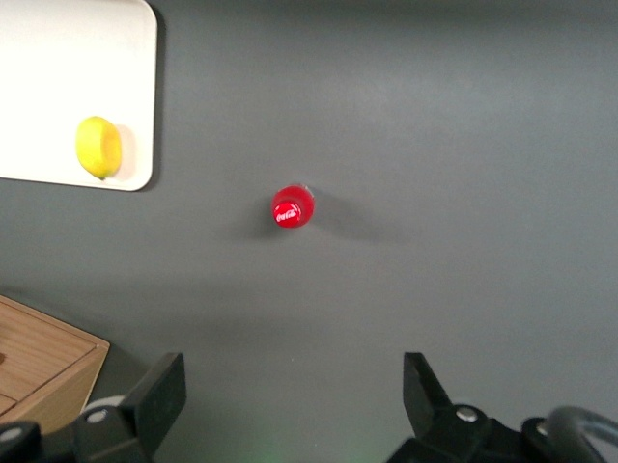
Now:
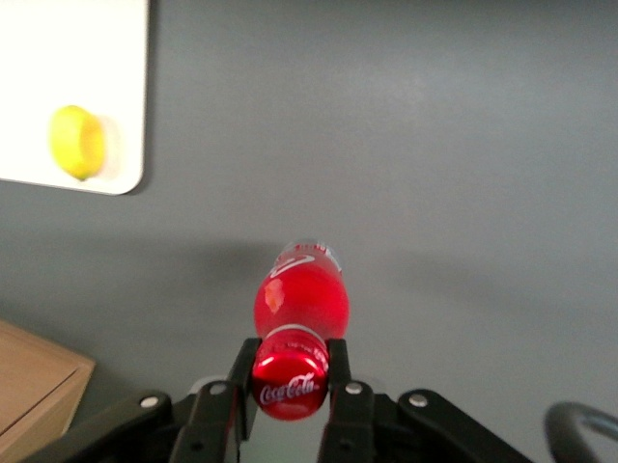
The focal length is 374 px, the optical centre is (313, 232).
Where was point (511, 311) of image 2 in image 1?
[477, 283]
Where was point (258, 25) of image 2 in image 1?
[247, 47]
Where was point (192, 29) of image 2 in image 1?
[194, 52]
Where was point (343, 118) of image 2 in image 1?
[320, 120]
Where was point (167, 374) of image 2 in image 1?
[174, 352]
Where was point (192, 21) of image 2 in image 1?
[194, 46]
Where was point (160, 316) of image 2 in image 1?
[168, 298]
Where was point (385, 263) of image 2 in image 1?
[363, 244]
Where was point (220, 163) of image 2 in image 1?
[218, 161]
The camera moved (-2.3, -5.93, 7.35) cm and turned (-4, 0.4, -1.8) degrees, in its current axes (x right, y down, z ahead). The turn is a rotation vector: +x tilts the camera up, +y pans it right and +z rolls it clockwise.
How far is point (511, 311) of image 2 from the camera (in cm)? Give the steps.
Same point in image 1: (477, 283)
Lens distortion: small
With the camera's turn undone = (477, 283) rotated by (4, -0.4, 1.8) degrees = (471, 262)
Disparity in y = 262 - 311 = -49 px
Pixels from centre = 262 - 232 = 30 px
Depth = (focal length * move down - pixels from centre * move ahead) / disparity = (374 * (-5.93) - 30 * 7.35) / (-49) = (-2217.82 - 220.5) / (-49) = -2438.32 / (-49) = 49.8 cm
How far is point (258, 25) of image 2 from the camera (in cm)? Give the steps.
Same point in image 1: (247, 47)
Lens distortion: small
With the camera's turn undone = (247, 47) rotated by (4, -0.4, 1.8) degrees = (248, 11)
Disparity in y = 11 - 25 = -14 px
Pixels from centre = 11 - 232 = -221 px
Depth = (focal length * move down - pixels from centre * move ahead) / disparity = (374 * (-5.93) - (-221) * 7.35) / (-14) = (-2217.82 - (-1624.35)) / (-14) = -593.47 / (-14) = 42.4 cm
